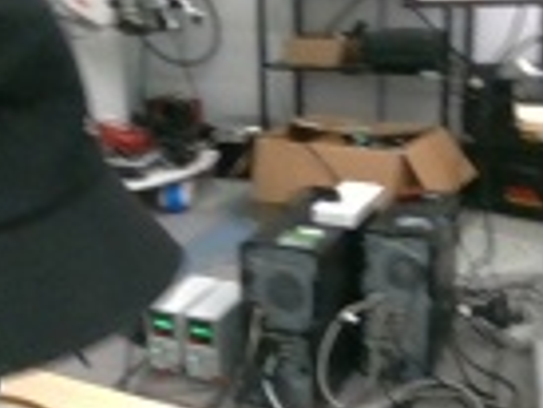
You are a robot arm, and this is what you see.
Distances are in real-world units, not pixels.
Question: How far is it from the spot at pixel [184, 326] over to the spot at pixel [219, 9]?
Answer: The segment joining the spot at pixel [184, 326] and the spot at pixel [219, 9] has a length of 2.09 meters.

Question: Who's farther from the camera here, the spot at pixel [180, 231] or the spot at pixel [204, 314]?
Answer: Comparing how far the spot at pixel [180, 231] and the spot at pixel [204, 314] are from the camera, the farther is the spot at pixel [180, 231].

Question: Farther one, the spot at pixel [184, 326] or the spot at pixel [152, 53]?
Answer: For the spot at pixel [184, 326] versus the spot at pixel [152, 53], the deeper object is the spot at pixel [152, 53].

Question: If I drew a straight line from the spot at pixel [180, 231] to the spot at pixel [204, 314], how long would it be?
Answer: As the crow flies, the spot at pixel [180, 231] to the spot at pixel [204, 314] is 1.19 meters.

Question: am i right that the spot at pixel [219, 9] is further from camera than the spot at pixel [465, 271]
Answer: yep

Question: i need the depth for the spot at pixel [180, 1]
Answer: Judging by eye, the spot at pixel [180, 1] is 3.14 meters from the camera.

